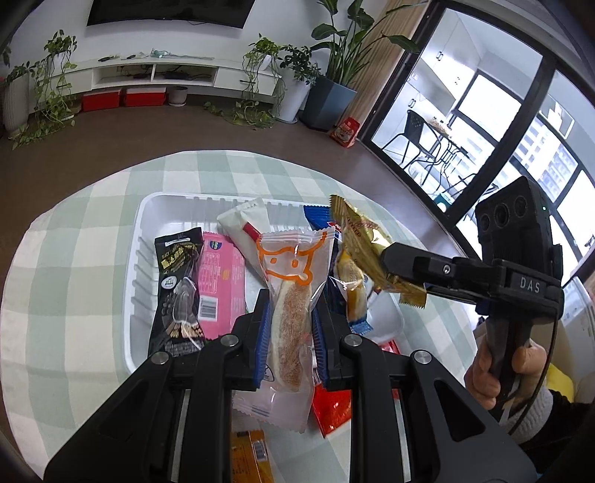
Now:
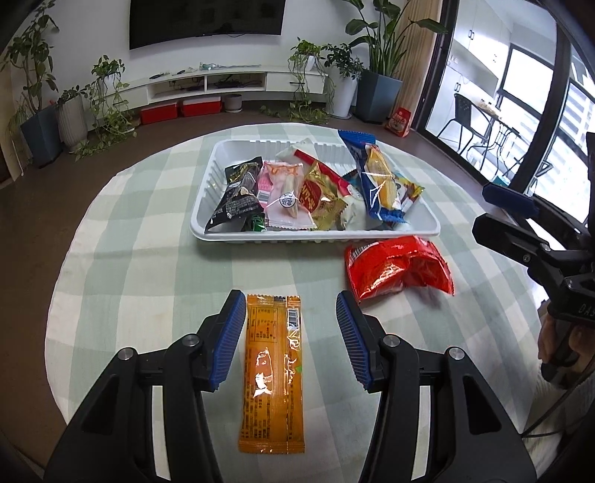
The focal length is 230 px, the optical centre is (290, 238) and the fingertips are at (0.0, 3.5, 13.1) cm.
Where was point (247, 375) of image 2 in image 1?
out of view
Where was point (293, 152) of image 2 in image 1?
[241, 225]
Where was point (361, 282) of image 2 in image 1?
[326, 416]
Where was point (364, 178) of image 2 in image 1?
[332, 284]
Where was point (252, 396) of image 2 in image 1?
out of view
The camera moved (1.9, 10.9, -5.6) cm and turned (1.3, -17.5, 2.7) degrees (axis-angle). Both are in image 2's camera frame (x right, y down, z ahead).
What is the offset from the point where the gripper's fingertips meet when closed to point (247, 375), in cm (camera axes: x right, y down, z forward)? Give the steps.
In image 1: out of view, so can't triangulate
Estimated depth ≈ 13.7 cm
Right of the camera ≈ -3.0 cm
Down from the camera ≈ 9.5 cm
From the fingertips = (right, down, depth) - fingertips = (-3.0, 9.5, 13.7) - (0.0, 3.5, 13.1) = (-3.0, 6.0, 0.6) cm
Is that point where the fingertips would close? no
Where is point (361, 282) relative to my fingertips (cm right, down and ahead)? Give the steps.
In image 1: (326, 416)
Lens distortion: too large to triangulate
Estimated depth ≈ 17.7 cm
Right of the camera ≈ 5.7 cm
Down from the camera ≈ 3.6 cm
From the fingertips = (right, down, depth) - fingertips = (5.7, 3.6, 17.7) - (0.0, 3.5, 13.1) = (5.7, 0.1, 4.6) cm
Is that point where the fingertips would close? no
